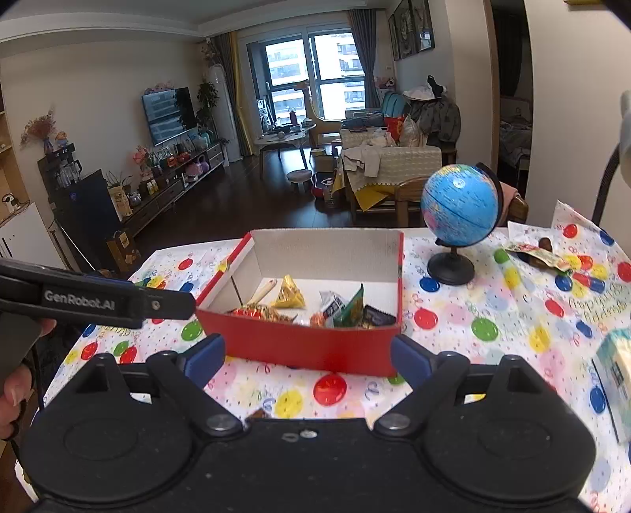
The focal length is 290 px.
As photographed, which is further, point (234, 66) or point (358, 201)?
point (234, 66)

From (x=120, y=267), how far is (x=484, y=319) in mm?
2636

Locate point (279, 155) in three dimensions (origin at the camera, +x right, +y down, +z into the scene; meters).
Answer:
(-0.468, -1.729, 4.277)

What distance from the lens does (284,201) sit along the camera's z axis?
293.4 cm

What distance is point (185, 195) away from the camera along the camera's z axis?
3.590 m

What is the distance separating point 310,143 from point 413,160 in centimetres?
274.1

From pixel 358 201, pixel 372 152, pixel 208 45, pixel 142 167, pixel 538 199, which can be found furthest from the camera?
pixel 208 45

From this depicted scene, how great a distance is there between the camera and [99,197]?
2016mm

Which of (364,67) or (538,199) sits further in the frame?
(364,67)

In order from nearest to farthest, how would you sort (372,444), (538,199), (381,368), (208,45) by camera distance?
(372,444)
(381,368)
(538,199)
(208,45)

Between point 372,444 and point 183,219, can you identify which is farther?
point 183,219

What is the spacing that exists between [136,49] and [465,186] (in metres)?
4.118

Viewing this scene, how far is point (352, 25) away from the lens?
3401 mm

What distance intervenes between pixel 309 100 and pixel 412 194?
415.0 centimetres

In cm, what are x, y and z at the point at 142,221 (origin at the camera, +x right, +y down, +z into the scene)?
(-168.3, -47.6, 260.2)

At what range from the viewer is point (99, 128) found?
7.291 ft

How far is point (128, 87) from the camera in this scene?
8.210 feet

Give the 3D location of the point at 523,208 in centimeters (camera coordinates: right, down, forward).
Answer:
(64.7, -18.0, 70.6)

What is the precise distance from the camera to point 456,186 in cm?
40.3

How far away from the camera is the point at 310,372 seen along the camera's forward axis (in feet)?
1.324

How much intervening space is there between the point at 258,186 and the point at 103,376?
139.75 inches

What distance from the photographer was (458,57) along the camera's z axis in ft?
4.717

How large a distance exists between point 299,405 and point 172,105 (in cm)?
429.7
